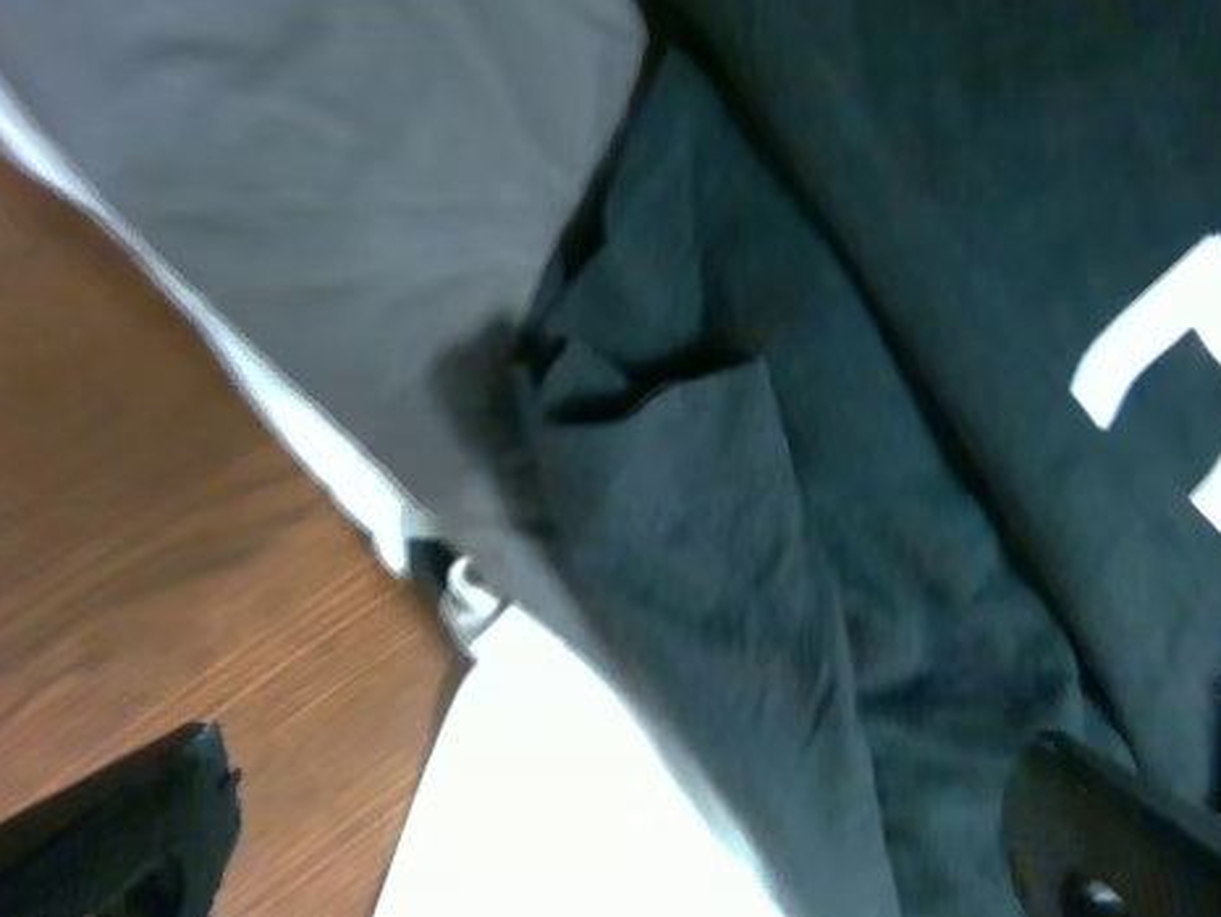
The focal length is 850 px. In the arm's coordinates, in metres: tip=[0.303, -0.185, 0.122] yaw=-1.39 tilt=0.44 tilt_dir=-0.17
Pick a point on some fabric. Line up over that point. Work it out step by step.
Fabric: at (989, 362)
Where the gripper would land: (555, 616)
Error right in the image ≈ 0.096 m
Error up in the image ≈ 0.056 m
Image right, in the arm's axes = (cos(yaw), sin(yaw)) = (cos(-1.39), sin(-1.39)) = (0.180, -0.984)
Image up, in the arm's axes = (-sin(yaw), cos(yaw)) = (0.984, 0.180)
Move = error right · image right + error up · image up = 0.096 · (0.180, -0.984) + 0.056 · (0.984, 0.180) = (0.072, -0.084) m
Target = tip + move = (0.303, -0.185) + (0.072, -0.084) = (0.375, -0.269) m
Distance to move = √(0.072² + (-0.084)²) = 0.111 m
Lined up already (within 0.02 m)? 0.111 ≥ 0.02, so no
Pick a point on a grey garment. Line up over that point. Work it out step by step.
Grey garment: at (339, 145)
Where the gripper would land: (555, 616)
Error right in the image ≈ -0.044 m
Error up in the image ≈ 0.094 m
Image right, in the arm's axes = (cos(yaw), sin(yaw)) = (cos(-1.39), sin(-1.39)) = (0.180, -0.984)
Image up, in the arm's axes = (-sin(yaw), cos(yaw)) = (0.984, 0.180)
Move = error right · image right + error up · image up = -0.044 · (0.180, -0.984) + 0.094 · (0.984, 0.180) = (0.085, 0.060) m
Target = tip + move = (0.303, -0.185) + (0.085, 0.060) = (0.388, -0.125) m
Distance to move = √(0.085² + 0.060²) = 0.104 m
Lined up already (within 0.02 m)? 0.104 ≥ 0.02, so no
